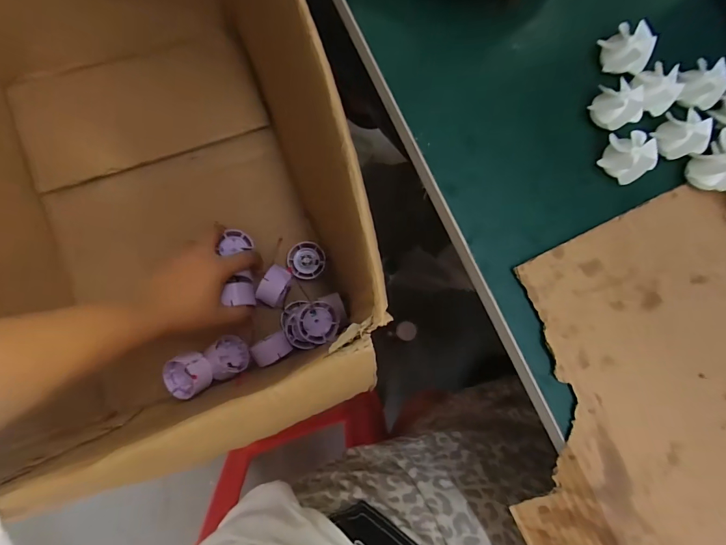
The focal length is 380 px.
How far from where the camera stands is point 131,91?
1.647 feet

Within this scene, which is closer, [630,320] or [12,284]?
[630,320]

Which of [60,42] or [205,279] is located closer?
[205,279]

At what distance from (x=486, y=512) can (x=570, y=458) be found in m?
0.162

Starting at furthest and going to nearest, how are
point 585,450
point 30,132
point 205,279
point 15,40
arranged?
point 30,132 → point 15,40 → point 205,279 → point 585,450

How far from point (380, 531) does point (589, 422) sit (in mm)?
236

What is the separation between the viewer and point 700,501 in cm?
24.4

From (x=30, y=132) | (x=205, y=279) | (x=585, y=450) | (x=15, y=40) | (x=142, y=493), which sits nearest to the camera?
(x=585, y=450)

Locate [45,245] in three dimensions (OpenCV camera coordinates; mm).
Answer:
(-365, -31, 445)

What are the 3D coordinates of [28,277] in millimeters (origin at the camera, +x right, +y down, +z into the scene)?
(-355, 6, 412)

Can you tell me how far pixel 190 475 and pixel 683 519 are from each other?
96.2 centimetres

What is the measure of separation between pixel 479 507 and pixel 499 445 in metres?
0.067

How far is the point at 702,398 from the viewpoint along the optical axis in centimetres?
25.2

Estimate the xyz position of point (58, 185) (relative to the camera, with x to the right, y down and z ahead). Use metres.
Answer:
(-0.372, -0.105, 0.474)

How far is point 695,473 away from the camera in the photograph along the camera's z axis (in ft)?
0.809

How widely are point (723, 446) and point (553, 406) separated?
119mm

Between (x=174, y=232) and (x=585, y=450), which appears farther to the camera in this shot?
(x=174, y=232)

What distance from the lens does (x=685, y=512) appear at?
0.243 m

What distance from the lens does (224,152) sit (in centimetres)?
51.7

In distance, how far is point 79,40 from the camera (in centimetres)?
46.4

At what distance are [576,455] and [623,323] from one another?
9.2 centimetres

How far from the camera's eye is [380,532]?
0.367 metres

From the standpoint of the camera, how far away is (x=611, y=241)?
10.17 inches
